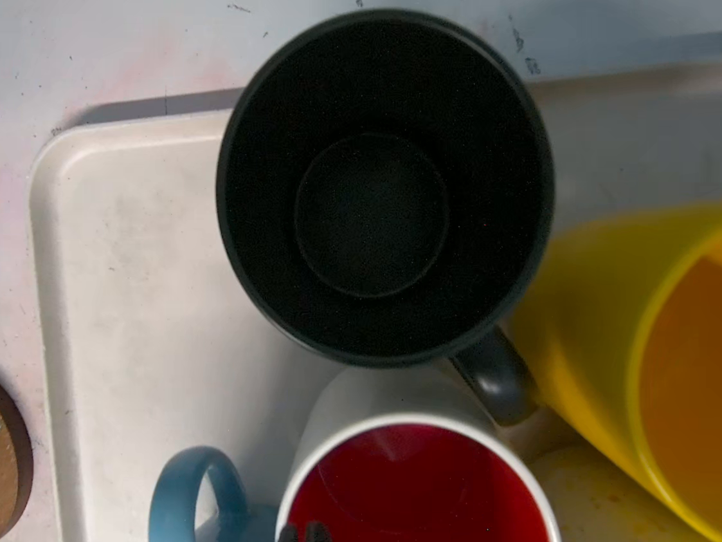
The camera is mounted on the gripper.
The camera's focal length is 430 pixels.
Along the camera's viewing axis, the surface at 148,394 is 8 in out.
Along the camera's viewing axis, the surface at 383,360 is 4 in out.
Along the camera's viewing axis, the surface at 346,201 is 8 in out.
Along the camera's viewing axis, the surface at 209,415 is 8 in out.
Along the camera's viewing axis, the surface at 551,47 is 8 in out.
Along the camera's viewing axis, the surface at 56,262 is 8 in out.
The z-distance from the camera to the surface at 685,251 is 4 in.
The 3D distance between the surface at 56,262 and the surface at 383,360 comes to 8 in.
